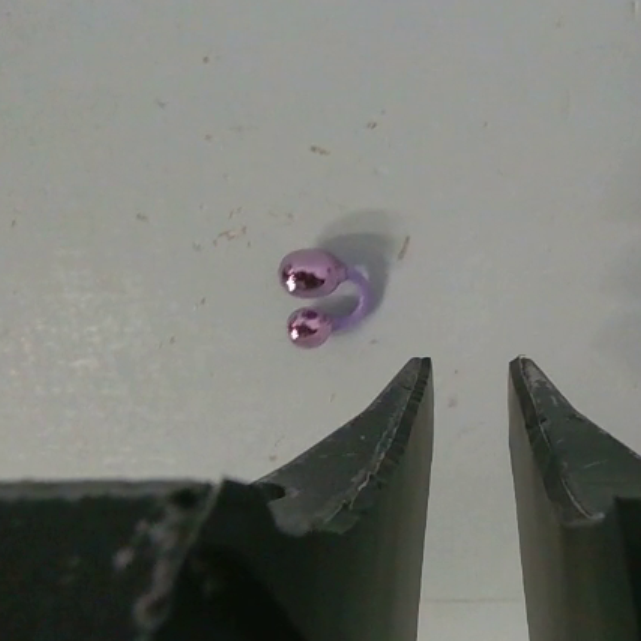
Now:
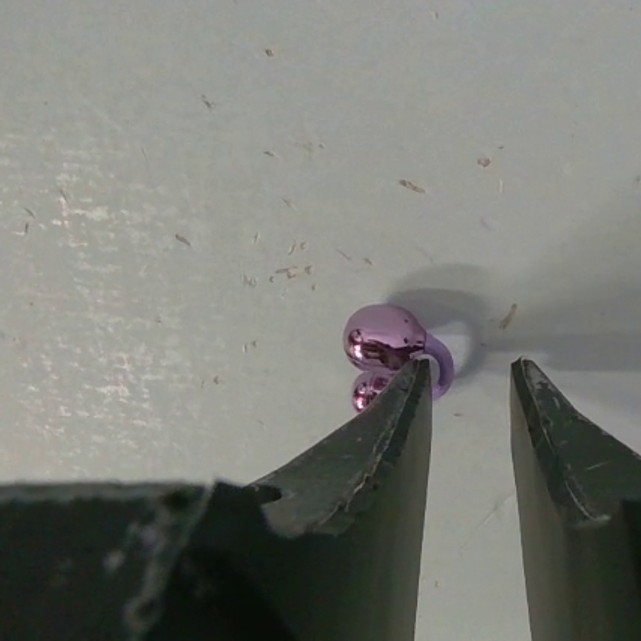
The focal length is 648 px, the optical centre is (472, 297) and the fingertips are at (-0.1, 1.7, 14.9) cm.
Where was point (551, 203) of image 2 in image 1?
[426, 151]
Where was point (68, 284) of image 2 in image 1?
[46, 270]
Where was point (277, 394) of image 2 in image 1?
[225, 345]
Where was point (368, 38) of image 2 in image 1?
[279, 41]
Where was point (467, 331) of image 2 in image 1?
[374, 265]
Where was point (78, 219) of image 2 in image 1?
[56, 211]
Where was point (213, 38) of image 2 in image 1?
[164, 53]
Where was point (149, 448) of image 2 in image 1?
[115, 415]
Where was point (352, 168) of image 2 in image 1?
[273, 142]
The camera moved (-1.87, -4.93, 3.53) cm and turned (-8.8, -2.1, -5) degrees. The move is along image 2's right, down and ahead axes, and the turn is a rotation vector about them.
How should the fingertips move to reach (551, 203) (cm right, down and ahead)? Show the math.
Same point in image 1: (426, 151)
Lens distortion: small
Corrected for the turn = (426, 151) rotated by (8.8, 2.1, 5) degrees = (466, 40)
Disparity in y = 40 − 203 = -163 px
Pixels from centre = 40 − 297 = -257 px
Depth = (focal length × move down − pixels from centre × move ahead) ÷ disparity = (648 × (-4.93) − (-257) × 3.53) ÷ (-163) = (-3194.64 − (-907.21)) ÷ (-163) = -2287.43 ÷ (-163) = 14.0 cm
Right of the camera = (x − centre x) × depth ÷ focal length = (551 − 472) × 14.0 ÷ 648 = 1.7 cm
Down from the camera = (y − centre y) × depth ÷ focal length = (203 − 297) × 14.0 ÷ 648 = -2.0 cm
Offset = (right, down, depth) − fingertips = (1.7, -2.0, 14.0) − (-0.1, 1.7, 14.9) = (1.8, -3.7, -0.9) cm
Between the fingers? no
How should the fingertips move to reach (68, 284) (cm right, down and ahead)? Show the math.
Same point in image 1: (46, 270)
Lens distortion: small
Corrected for the turn = (46, 270) rotated by (8.8, 2.1, 5) degrees = (78, 134)
Disparity in y = 134 − 284 = -150 px
Pixels from centre = 134 − 297 = -163 px
Depth = (focal length × move down − pixels from centre × move ahead) ÷ disparity = (648 × (-4.93) − (-163) × 3.53) ÷ (-150) = (-3194.64 − (-575.39)) ÷ (-150) = -2619.25 ÷ (-150) = 17.5 cm
Right of the camera = (x − centre x) × depth ÷ focal length = (68 − 472) × 17.5 ÷ 648 = -10.9 cm
Down from the camera = (y − centre y) × depth ÷ focal length = (284 − 297) × 17.5 ÷ 648 = -0.4 cm
Offset = (right, down, depth) − fingertips = (-10.9, -0.4, 17.5) − (-0.1, 1.7, 14.9) = (-10.8, -2.1, 2.6) cm
Between the fingers? no
